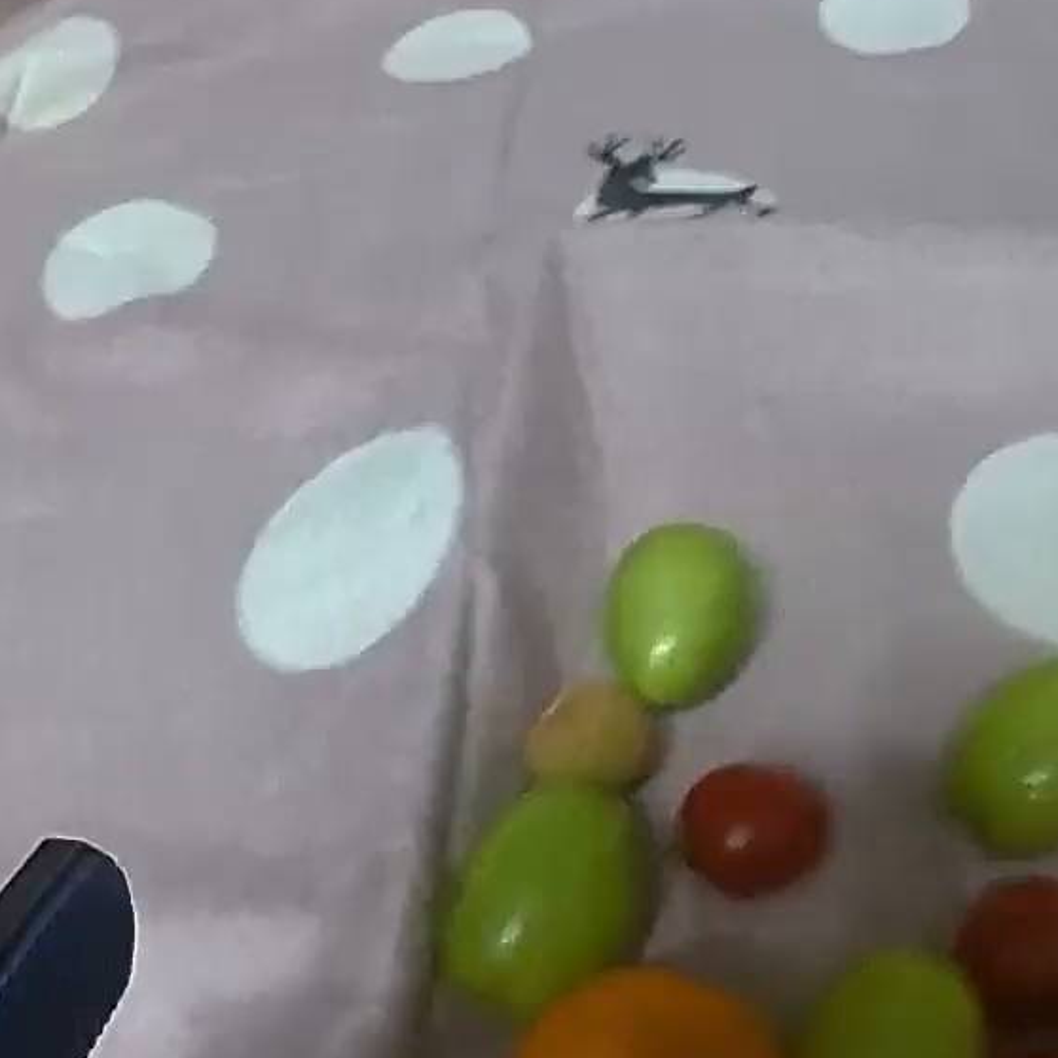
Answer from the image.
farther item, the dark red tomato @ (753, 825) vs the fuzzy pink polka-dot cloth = the fuzzy pink polka-dot cloth
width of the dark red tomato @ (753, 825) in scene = 3.0cm
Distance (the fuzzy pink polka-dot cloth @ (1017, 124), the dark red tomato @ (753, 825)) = 32.9cm
